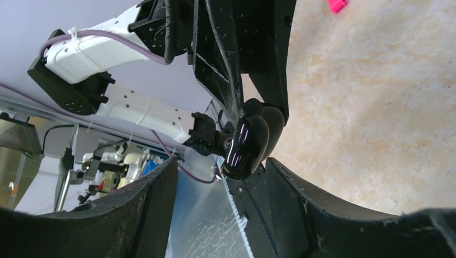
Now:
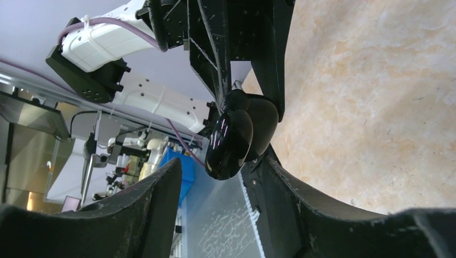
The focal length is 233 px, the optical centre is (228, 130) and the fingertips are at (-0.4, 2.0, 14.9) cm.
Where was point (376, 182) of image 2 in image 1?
[356, 180]
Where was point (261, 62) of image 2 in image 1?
[261, 74]
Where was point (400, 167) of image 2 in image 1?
[376, 166]
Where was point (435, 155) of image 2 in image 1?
[404, 152]
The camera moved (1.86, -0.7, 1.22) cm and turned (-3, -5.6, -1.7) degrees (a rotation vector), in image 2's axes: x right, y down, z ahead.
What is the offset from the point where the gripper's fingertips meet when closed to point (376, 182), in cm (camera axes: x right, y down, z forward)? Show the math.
Same point in image 1: (356, 180)
Lens distortion: small
With the camera's turn undone = (356, 180) rotated by (3, 5.6, 1.7) degrees = (384, 174)
Shift in x = 384 - 376 = 8 px, too small to triangulate
Estimated depth: about 29.9 cm
Right of the camera: about 19.3 cm
Down from the camera: about 6.7 cm
From the fingertips = (right, down, depth) - fingertips = (19.3, 6.7, 29.9) - (-0.4, 2.0, 14.9) = (19.7, 4.7, 15.0) cm
Would the fingertips close on that exact spot? no
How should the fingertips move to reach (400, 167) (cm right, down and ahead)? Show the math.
Same point in image 1: (376, 166)
Lens distortion: small
With the camera's turn undone = (376, 166) rotated by (3, 5.6, 1.7) degrees = (408, 161)
Shift in x = 408 - 400 = 8 px, too small to triangulate
Estimated depth: about 28.0 cm
Right of the camera: about 21.0 cm
Down from the camera: about 4.6 cm
From the fingertips = (right, down, depth) - fingertips = (21.0, 4.6, 28.0) - (-0.4, 2.0, 14.9) = (21.4, 2.6, 13.1) cm
Would the fingertips close on that exact spot? no
